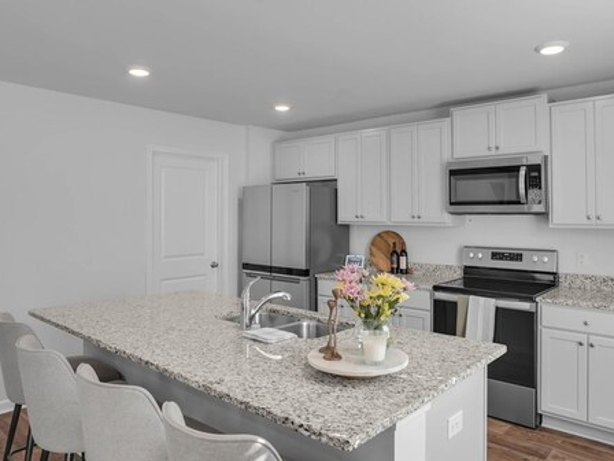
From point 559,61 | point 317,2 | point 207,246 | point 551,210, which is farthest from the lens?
point 207,246

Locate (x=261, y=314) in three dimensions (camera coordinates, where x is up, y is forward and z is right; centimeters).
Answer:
(-47, 270, -26)

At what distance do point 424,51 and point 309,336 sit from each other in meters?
1.72

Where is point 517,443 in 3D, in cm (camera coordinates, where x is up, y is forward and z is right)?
(-133, 298, 132)

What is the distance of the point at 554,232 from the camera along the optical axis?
3.61 m

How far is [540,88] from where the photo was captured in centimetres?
346

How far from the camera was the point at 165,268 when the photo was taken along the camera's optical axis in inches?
174

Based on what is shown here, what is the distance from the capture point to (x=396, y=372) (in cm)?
159

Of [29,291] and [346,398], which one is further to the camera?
[29,291]

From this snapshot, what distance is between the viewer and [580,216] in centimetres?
325

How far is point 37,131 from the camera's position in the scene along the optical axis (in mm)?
3606

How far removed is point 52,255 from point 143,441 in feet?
9.05

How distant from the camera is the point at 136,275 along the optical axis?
4176mm

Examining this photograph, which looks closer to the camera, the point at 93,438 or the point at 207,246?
the point at 93,438

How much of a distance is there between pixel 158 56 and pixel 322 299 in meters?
2.48

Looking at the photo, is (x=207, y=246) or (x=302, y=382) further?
(x=207, y=246)

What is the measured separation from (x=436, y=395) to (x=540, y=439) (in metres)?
2.10

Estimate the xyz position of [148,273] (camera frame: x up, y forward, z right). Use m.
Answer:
(-0.38, 4.27, -1.39)

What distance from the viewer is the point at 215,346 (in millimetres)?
1971

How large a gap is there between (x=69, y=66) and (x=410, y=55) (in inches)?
83.5

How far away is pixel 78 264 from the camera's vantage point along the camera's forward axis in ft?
12.6

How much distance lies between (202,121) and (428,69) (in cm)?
240

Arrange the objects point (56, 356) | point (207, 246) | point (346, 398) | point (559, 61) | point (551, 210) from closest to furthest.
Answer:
point (346, 398), point (56, 356), point (559, 61), point (551, 210), point (207, 246)
